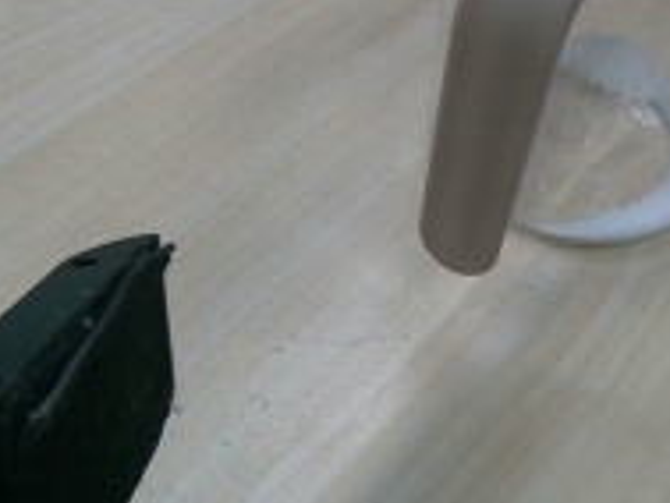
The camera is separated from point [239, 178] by 19.9 cm.
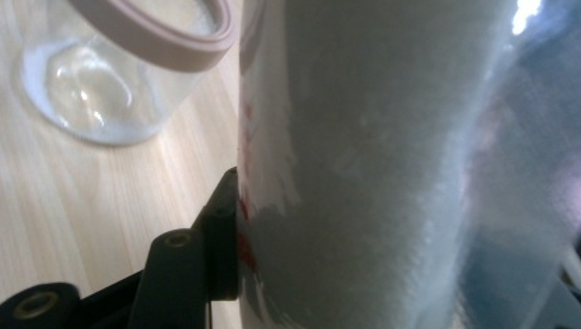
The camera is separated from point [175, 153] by 20.8 cm.
